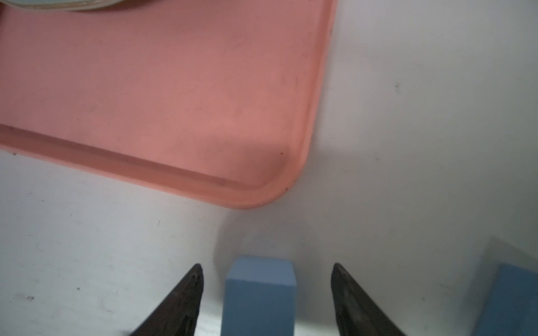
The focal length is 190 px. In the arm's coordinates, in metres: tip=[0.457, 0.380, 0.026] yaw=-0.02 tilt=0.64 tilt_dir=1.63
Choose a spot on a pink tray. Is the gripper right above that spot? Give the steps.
Pink tray: at (174, 101)
Spot straight below the gripper: (268, 273)
Gap right in the image ≈ -0.059 m
Gap up in the image ≈ 0.090 m
Image right, in the arm's axes = (cos(yaw), sin(yaw)) = (cos(-0.02), sin(-0.02)) = (1.000, -0.020)
Image up, in the arm's axes = (-sin(yaw), cos(yaw)) = (0.020, 1.000)
Move = gap right × image right + gap up × image up = -0.059 × (1.000, -0.020) + 0.090 × (0.020, 1.000) = (-0.057, 0.091) m
Goal = tip + move = (0.457, 0.380) + (-0.057, 0.091) = (0.400, 0.471) m
Distance to move = √((-0.057)² + 0.091²) = 0.107 m
Lined up (within 0.02 m)? 0.107 ≥ 0.02, so no
